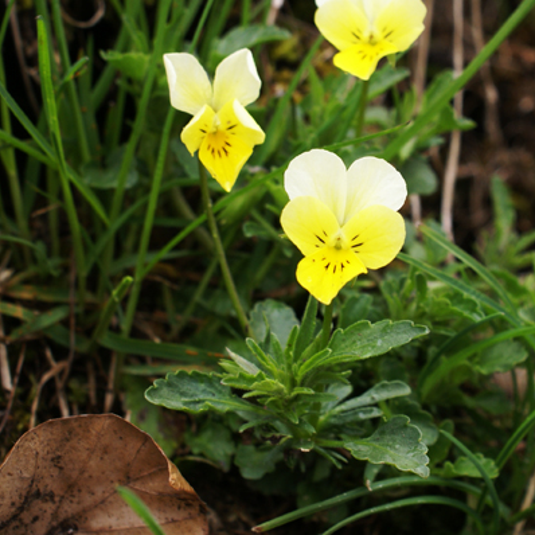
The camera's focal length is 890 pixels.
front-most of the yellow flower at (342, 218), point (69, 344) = yellow flower at (342, 218)
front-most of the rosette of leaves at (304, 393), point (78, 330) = rosette of leaves at (304, 393)
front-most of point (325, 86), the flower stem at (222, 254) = flower stem at (222, 254)
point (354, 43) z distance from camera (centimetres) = 19.3
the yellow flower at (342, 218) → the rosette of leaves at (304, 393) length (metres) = 0.035
